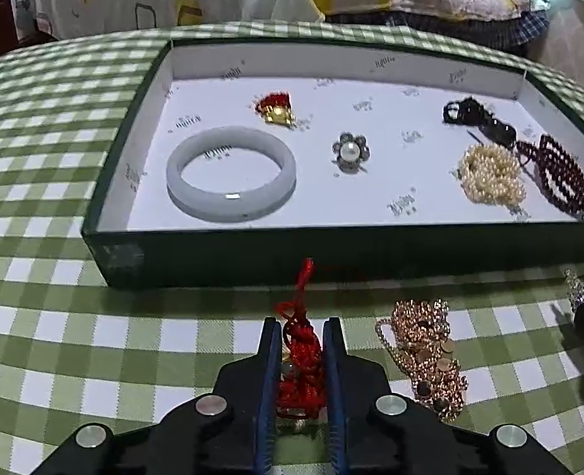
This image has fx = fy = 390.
how far the spot at pixel column 244, row 290 from the spot at pixel column 348, row 415
Report lengths in cm.
Answer:
8.9 centimeters
Say how far the spot at pixel column 447, row 333 is from the spot at pixel column 487, row 91. Report lengths in cm.
Answer:
26.5 centimeters
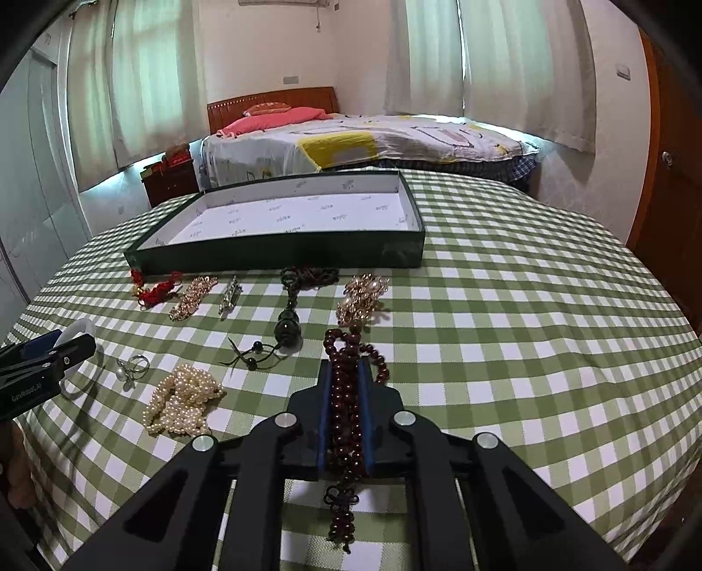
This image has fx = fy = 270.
how far the spot at pixel column 455, row 157 from the spot at pixel column 261, row 157
Report lengths in cm.
Answer:
64.7 centimeters
Say how far the spot at pixel column 390, row 438 is from the spot at pixel column 212, row 356. Report lengths in cm.
Answer:
13.2 centimeters
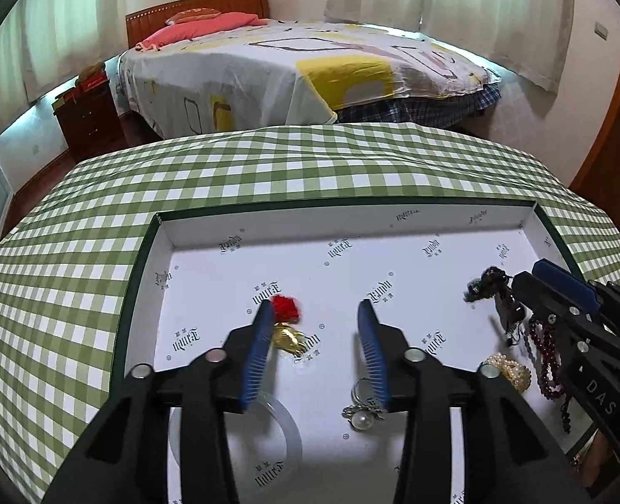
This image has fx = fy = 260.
how far the spot at pixel column 344, row 106 from the spot at pixel column 283, row 276
Report lengths in cm.
Answer:
31.7 centimeters
Say how far the spot at pixel column 510, row 332 is from the spot at pixel column 360, row 170. Report lengths in cm.
Answer:
17.9 centimeters
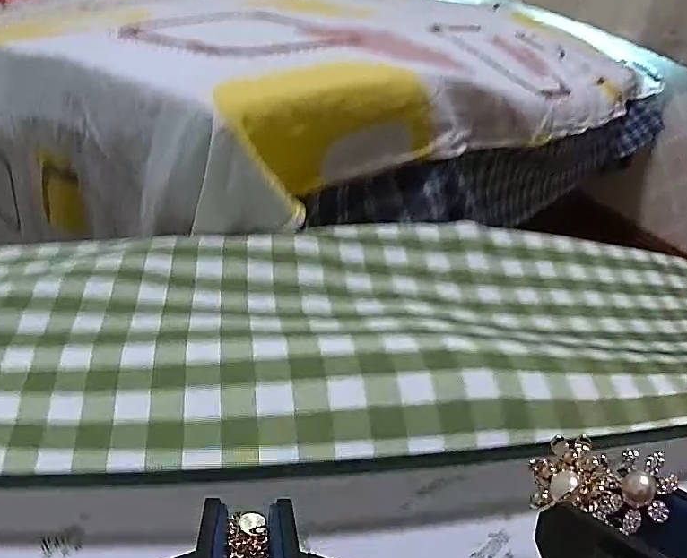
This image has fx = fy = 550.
how far the spot at pixel column 469, row 425 from the spot at pixel column 211, row 139
Report lengths in cm.
Answer:
22.6 centimeters
Say how far the spot at pixel column 282, row 341 is from the spot at pixel column 650, row 154. Report lengths in cm.
Answer:
151.1 centimeters
